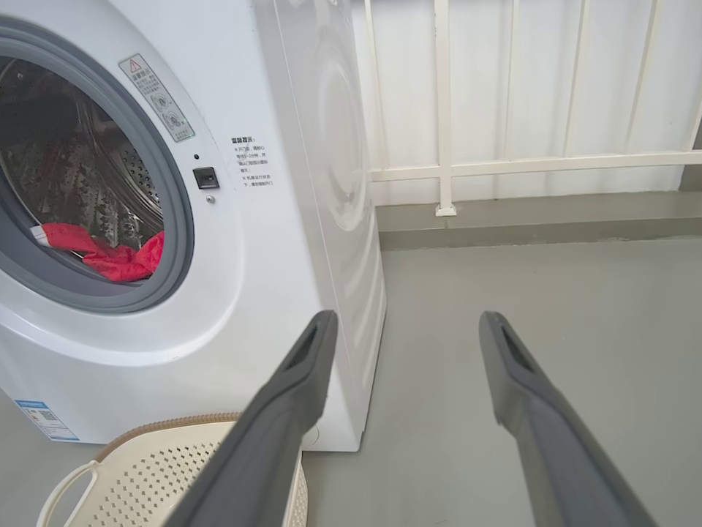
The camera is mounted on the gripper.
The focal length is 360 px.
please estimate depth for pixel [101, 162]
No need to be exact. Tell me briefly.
About 766 millimetres.
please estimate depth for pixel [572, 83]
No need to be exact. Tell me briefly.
About 1060 millimetres.
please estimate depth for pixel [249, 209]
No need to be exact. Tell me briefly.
About 378 millimetres.
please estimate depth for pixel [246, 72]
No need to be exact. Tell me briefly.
About 321 millimetres.
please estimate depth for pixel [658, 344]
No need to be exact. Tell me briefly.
About 639 millimetres.
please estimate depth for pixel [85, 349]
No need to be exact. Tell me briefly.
About 546 millimetres.
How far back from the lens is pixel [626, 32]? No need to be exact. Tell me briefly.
Depth: 973 millimetres.
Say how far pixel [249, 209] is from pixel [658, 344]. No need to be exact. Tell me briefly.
Estimated: 799 millimetres.
